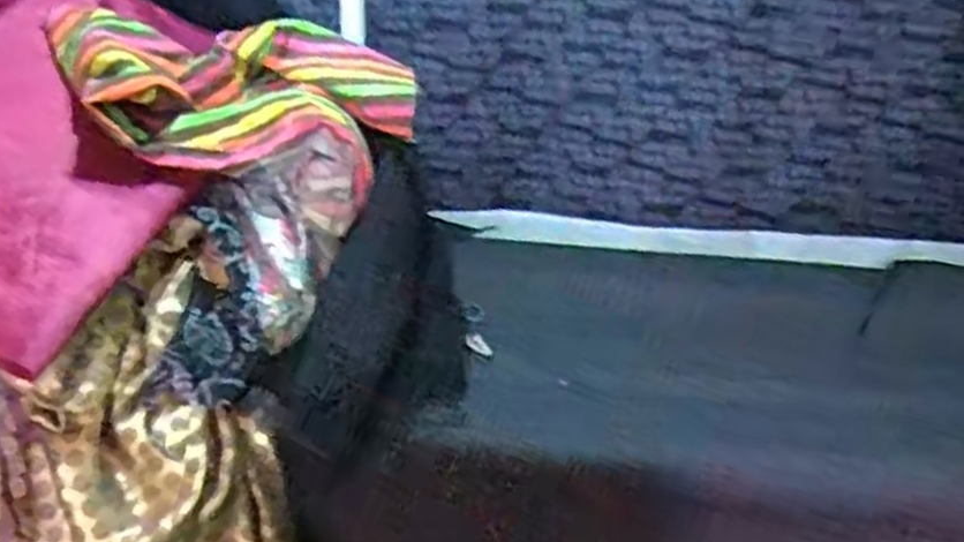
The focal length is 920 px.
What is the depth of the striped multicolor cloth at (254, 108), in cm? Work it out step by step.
Edge pixels: (49, 45), (413, 117)
True span ~ 39.2 cm
Span in the image = sqrt((413 - 49)**2 + (117 - 45)**2) = 371 px
Distance = focal length * true span / span in the image = 920 * 39.2 / 371 = 97.2 cm
